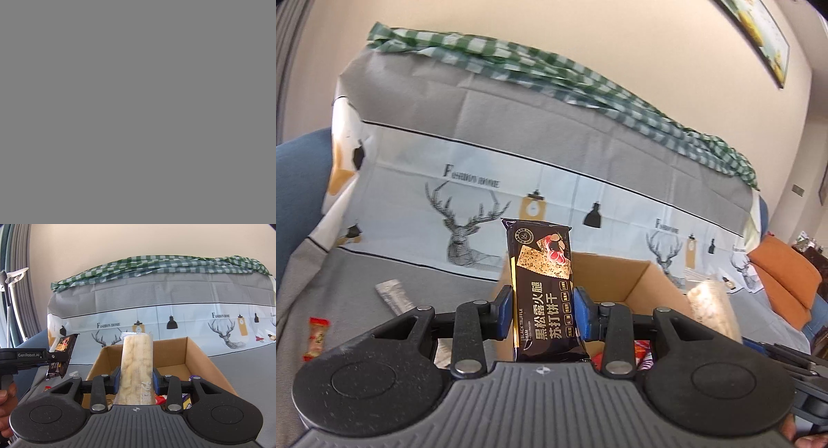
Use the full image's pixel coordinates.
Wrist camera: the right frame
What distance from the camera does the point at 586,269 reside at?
0.411m

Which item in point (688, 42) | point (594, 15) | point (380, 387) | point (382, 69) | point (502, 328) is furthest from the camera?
point (688, 42)

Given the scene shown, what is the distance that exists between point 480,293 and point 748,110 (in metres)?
1.492

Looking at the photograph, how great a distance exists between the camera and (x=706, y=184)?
82.1 centimetres

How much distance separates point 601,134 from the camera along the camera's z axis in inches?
24.65

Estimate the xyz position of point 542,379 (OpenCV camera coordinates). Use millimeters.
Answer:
(-1, 38, 57)

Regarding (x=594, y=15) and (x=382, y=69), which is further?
(x=594, y=15)

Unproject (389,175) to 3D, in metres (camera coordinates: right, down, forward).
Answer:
(-0.338, -0.119, 0.473)

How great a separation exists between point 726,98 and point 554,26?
86.0 cm

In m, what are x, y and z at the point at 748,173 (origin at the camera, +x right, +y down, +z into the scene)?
(0.937, -0.265, 0.883)

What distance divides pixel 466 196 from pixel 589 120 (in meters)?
0.357

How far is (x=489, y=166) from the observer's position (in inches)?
21.74

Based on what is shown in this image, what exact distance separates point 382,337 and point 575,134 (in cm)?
61.2

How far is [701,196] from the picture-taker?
0.821m

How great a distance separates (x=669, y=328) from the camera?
77mm

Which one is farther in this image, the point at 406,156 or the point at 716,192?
the point at 716,192

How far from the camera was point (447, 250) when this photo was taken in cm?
48.4

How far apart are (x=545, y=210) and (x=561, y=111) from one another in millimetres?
247

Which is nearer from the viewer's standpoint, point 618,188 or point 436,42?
point 436,42

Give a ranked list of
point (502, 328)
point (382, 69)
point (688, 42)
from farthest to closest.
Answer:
1. point (688, 42)
2. point (382, 69)
3. point (502, 328)

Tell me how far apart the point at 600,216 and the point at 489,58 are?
482mm

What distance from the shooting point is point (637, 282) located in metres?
0.475

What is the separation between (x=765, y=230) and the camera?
43.60 inches
